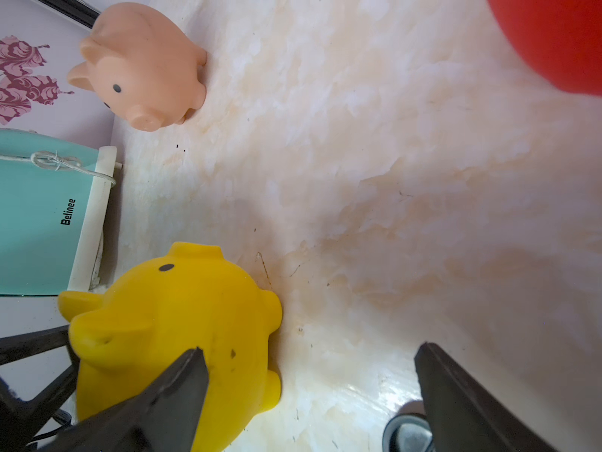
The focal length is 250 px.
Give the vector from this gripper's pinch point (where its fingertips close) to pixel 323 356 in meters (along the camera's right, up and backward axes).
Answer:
(0.010, -0.028, -0.064)

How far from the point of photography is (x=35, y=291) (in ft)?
1.35

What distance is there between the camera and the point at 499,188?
0.355 feet

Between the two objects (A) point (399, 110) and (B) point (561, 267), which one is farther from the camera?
(A) point (399, 110)

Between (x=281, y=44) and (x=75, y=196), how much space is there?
0.45 m

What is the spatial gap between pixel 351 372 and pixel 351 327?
23mm

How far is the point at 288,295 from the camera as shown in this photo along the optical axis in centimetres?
18.6

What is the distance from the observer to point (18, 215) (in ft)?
1.33

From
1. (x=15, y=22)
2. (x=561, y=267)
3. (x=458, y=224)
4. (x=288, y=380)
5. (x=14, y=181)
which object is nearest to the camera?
(x=561, y=267)

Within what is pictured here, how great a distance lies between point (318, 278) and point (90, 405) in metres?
0.13

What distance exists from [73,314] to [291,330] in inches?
5.04

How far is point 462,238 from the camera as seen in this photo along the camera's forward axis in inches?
4.57

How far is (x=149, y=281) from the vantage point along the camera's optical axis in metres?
0.14

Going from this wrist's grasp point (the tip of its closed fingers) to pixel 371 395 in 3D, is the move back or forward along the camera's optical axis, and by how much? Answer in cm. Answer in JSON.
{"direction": "forward", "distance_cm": 4.2}

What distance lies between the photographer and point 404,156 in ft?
0.45

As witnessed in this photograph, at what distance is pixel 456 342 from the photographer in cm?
11.4

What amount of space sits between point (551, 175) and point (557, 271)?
1.39 inches

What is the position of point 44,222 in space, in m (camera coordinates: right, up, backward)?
(-0.410, 0.005, -0.423)

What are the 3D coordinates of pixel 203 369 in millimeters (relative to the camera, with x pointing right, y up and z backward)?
(-37, -51, -100)

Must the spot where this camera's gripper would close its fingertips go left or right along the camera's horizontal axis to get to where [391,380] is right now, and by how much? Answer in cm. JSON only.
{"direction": "right", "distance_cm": 4.2}

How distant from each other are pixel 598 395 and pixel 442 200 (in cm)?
8.3

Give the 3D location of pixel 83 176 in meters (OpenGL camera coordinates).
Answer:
(-0.386, 0.082, -0.465)

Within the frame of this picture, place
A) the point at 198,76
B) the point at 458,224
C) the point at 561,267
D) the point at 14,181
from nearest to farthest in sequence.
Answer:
the point at 561,267
the point at 458,224
the point at 198,76
the point at 14,181

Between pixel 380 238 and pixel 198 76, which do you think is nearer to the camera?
pixel 380 238

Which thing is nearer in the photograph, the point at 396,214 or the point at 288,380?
the point at 396,214

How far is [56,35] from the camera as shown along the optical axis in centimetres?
58.2

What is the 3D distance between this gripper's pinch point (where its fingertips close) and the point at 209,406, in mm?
66
